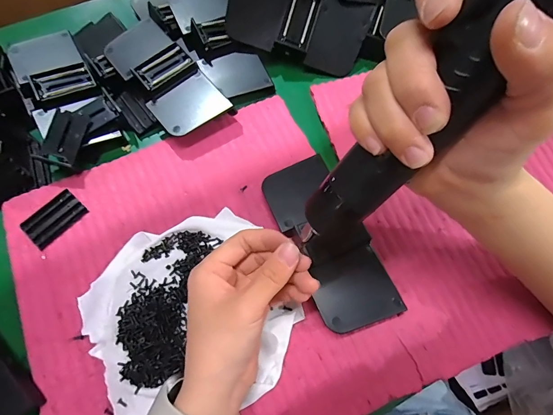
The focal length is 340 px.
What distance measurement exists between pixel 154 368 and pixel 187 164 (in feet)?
0.644

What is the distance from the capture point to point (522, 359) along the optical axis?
2.764 ft

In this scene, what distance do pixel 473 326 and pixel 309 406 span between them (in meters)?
0.159

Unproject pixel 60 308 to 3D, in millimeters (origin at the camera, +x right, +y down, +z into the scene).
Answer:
(-189, 89, 298)

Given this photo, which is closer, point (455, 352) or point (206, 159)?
point (455, 352)

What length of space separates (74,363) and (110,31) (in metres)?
0.393

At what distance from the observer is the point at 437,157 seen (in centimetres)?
18.0

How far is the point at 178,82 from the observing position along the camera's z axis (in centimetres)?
36.3

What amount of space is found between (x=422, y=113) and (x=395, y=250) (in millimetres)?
206

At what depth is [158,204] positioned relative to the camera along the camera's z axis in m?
0.343

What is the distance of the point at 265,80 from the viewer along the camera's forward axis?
0.391m

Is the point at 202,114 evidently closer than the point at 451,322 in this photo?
No

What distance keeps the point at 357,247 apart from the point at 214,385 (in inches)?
6.38

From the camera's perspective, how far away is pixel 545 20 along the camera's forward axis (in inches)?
4.44

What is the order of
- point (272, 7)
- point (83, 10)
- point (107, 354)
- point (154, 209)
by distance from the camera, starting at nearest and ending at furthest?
point (107, 354) → point (154, 209) → point (272, 7) → point (83, 10)

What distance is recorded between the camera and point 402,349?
291mm

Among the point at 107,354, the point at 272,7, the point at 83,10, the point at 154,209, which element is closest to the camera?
the point at 107,354

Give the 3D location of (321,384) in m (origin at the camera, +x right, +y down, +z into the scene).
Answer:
(0.037, 0.145, 0.279)

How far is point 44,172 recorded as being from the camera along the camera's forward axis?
0.356 metres

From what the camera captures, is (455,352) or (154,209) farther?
(154,209)

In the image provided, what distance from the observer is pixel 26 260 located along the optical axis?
31.3 centimetres

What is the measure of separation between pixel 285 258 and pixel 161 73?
255mm

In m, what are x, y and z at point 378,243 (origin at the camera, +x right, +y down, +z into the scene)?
(0.098, 0.035, 0.328)
